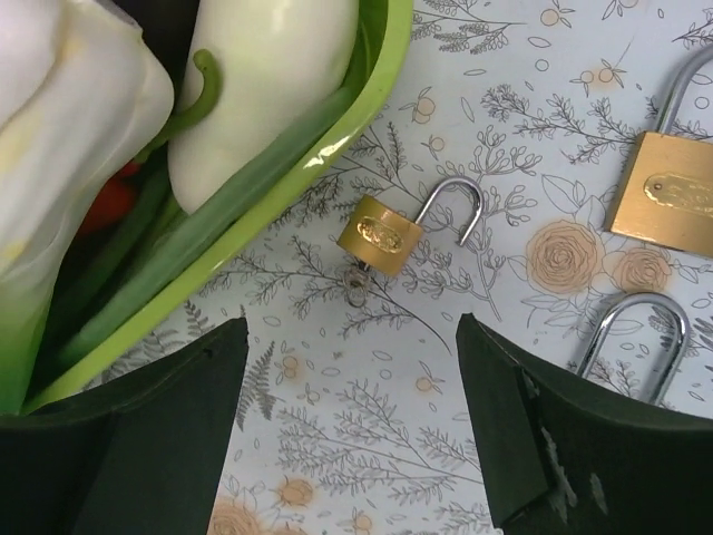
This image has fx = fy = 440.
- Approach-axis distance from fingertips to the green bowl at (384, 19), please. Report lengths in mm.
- 84 millimetres.
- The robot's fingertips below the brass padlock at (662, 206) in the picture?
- Yes.
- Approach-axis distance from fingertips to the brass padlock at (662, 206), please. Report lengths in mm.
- 78 millimetres.
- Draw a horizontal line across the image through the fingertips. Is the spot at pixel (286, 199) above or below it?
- Above.
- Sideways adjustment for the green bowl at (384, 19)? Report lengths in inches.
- Right 0.4 inches.
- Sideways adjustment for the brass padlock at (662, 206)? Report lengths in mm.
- Right 148 millimetres.
